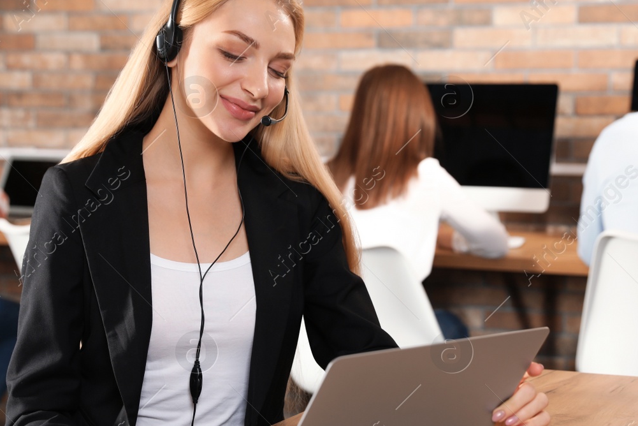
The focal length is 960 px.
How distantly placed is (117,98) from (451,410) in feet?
2.44

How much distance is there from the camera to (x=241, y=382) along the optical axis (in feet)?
4.56

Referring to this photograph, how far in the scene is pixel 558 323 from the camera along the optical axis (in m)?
3.50

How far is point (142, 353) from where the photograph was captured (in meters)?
1.30

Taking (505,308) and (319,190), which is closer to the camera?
(319,190)

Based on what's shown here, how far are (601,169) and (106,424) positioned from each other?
174 centimetres

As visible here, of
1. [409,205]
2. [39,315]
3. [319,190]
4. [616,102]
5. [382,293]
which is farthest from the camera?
[616,102]

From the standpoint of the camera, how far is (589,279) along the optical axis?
7.52ft

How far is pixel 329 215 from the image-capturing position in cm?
152

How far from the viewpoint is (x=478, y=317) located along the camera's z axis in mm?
3603

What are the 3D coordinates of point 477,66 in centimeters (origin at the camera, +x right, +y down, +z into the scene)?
(58, -53, 352)

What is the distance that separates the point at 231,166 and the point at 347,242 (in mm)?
220

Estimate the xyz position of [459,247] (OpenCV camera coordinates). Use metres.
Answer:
(0.44, 0.11, 3.01)

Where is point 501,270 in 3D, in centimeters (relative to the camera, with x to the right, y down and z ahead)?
(61, 19, 320)

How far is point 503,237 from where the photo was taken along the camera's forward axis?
9.58 feet

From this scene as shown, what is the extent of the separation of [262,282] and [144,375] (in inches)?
8.5

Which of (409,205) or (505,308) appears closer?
(409,205)

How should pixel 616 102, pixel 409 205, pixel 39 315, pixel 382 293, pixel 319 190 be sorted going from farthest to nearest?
pixel 616 102 > pixel 409 205 > pixel 382 293 > pixel 319 190 > pixel 39 315

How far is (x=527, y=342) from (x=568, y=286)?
2577 millimetres

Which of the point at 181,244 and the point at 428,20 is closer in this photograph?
the point at 181,244

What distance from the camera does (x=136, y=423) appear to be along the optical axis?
132 centimetres

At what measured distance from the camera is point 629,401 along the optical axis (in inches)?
53.6

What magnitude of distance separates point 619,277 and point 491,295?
1355 mm
